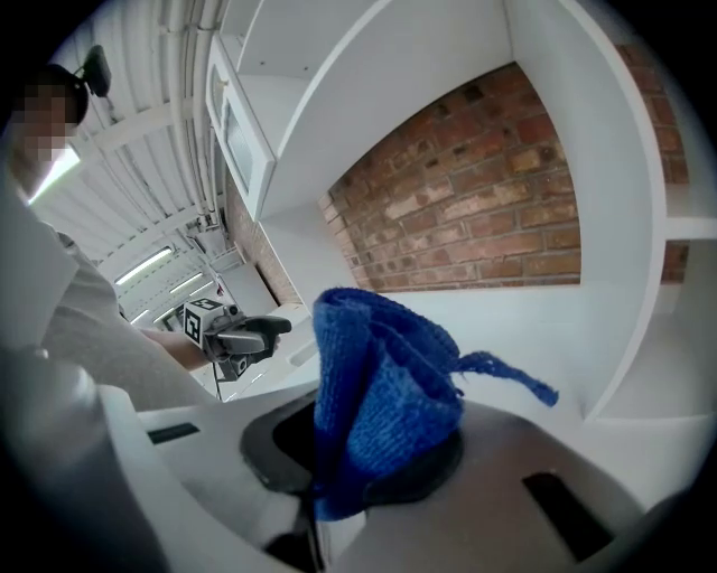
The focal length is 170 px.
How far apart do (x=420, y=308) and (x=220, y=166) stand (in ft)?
7.913

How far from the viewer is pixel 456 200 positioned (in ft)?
1.172

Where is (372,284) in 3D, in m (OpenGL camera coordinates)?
(0.060, 0.040, -0.758)

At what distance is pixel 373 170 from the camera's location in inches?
17.93

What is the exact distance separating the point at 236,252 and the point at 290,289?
1.855 meters

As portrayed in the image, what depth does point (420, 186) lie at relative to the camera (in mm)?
396

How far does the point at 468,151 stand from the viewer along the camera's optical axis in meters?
0.272

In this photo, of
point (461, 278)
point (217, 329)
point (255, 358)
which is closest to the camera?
point (217, 329)

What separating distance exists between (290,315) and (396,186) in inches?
51.65

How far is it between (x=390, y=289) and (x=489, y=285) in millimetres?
370

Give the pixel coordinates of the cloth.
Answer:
(381, 381)

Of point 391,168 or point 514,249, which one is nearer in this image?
point 514,249

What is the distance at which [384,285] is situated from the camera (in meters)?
0.708

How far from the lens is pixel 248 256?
7.987 ft

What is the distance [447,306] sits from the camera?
0.448 metres

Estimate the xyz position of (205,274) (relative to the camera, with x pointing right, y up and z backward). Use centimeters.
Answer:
(-420.6, 52.2, -370.4)

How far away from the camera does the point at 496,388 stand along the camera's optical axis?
0.719 feet

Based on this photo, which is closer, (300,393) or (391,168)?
(300,393)
